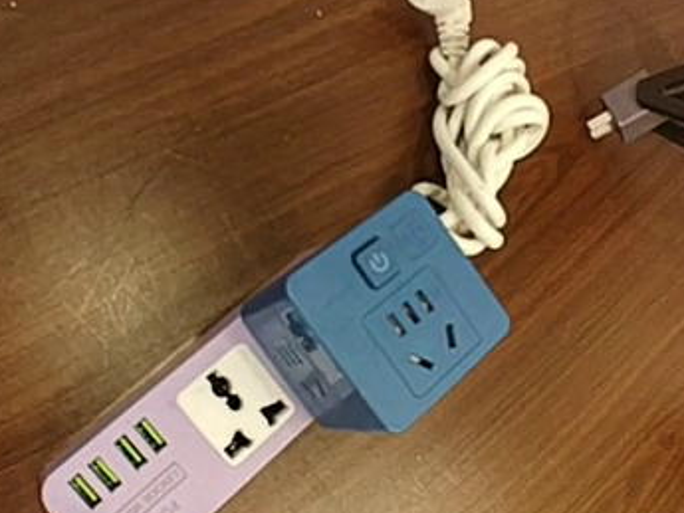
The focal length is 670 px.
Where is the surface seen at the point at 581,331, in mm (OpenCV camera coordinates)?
(134, 43, 356)

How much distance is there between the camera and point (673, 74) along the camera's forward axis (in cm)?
34.1

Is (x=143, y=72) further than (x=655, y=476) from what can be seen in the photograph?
No

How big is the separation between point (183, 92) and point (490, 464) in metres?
0.23

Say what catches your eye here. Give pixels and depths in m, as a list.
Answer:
- purple strip [139,498]: 0.219 m

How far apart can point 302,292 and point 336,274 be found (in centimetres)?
1.2

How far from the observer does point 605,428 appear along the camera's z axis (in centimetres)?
35.3

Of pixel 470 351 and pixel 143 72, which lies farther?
pixel 143 72

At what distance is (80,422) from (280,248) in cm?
11.3

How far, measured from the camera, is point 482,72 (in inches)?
12.09

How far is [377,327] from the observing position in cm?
20.1

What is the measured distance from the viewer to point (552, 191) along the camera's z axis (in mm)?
365

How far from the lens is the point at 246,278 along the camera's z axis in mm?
282

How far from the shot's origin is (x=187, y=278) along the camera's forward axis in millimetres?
271

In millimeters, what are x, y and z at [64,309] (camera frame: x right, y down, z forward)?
(-109, 22, 248)

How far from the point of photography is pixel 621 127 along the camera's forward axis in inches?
14.20

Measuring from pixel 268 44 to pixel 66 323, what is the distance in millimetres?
158

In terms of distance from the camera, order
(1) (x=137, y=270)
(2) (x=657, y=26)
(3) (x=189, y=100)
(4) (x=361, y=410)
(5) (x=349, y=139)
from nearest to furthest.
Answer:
(4) (x=361, y=410), (1) (x=137, y=270), (3) (x=189, y=100), (5) (x=349, y=139), (2) (x=657, y=26)
